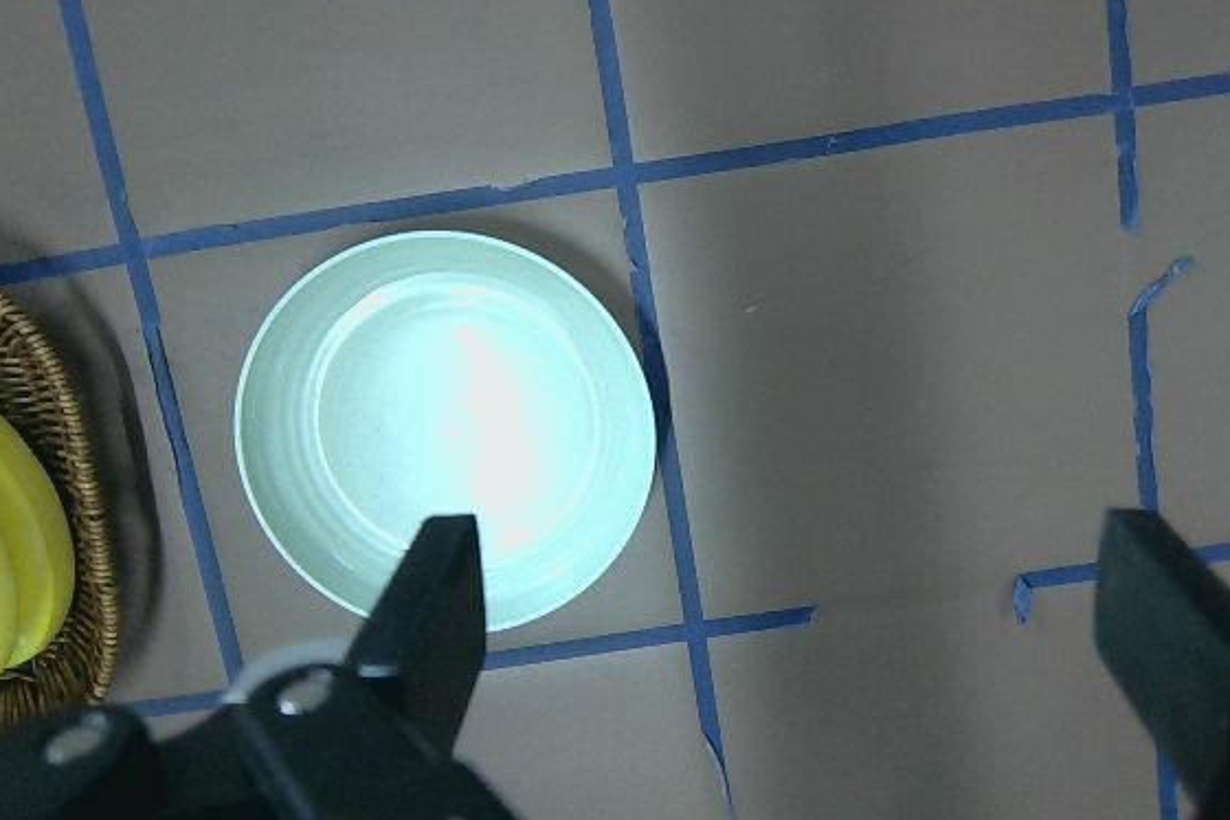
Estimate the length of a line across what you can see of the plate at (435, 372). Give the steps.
True span: about 19.5 cm
Opposite edges: (238, 400), (652, 454)
Span in pixels = sqrt((652 - 238)^2 + (454 - 400)^2) = 418 px
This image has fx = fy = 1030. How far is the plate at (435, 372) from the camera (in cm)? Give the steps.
Depth = focal length * true span / span in pixels = 1030 * 19.5 / 418 = 48.1 cm
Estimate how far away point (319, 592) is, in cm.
52.2
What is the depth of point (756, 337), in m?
0.503
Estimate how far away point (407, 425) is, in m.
0.501
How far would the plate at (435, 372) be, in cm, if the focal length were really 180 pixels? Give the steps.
Depth = focal length * true span / span in pixels = 180 * 19.5 / 418 = 8.4 cm
